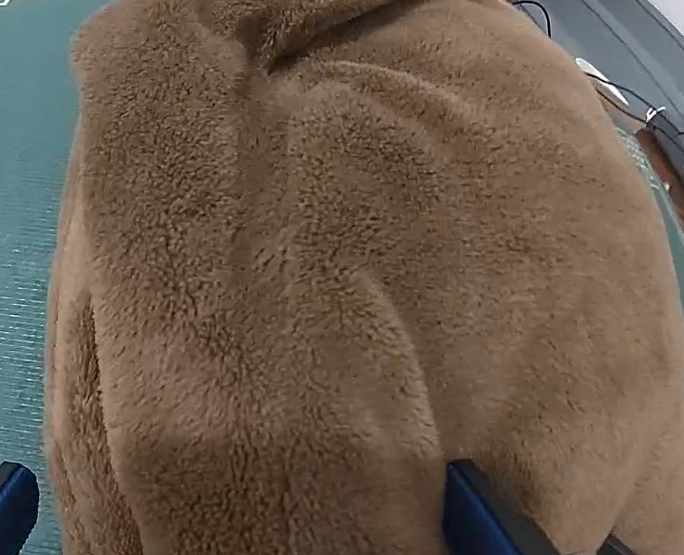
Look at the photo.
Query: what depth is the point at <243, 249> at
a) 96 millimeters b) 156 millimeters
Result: a
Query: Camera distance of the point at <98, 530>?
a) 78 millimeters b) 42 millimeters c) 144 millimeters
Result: a
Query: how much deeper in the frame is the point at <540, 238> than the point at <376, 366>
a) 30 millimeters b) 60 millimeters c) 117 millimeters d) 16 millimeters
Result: a
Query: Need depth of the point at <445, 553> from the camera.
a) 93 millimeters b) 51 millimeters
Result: a
